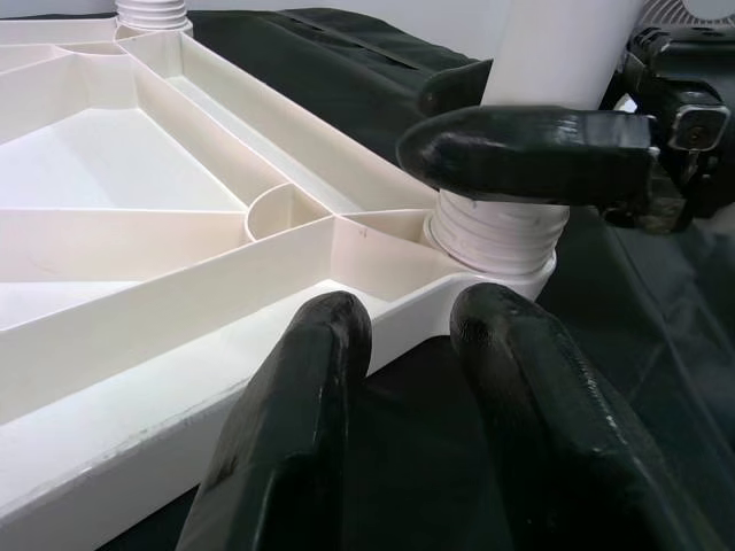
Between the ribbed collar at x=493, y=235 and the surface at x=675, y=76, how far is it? roughly 7.0 centimeters
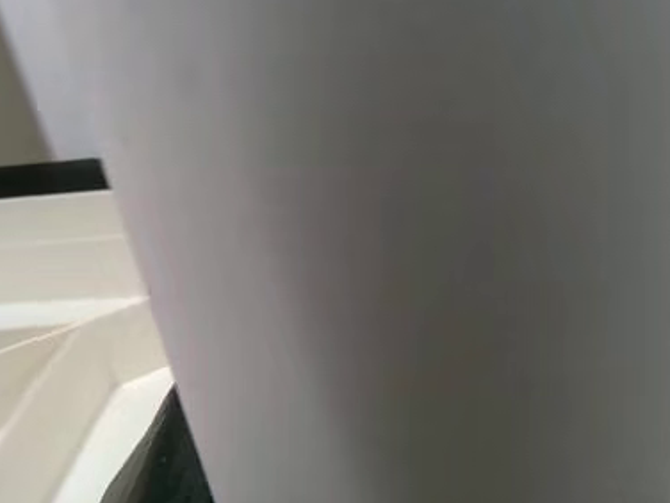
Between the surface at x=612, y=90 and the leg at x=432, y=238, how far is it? roughly 1.5 centimeters
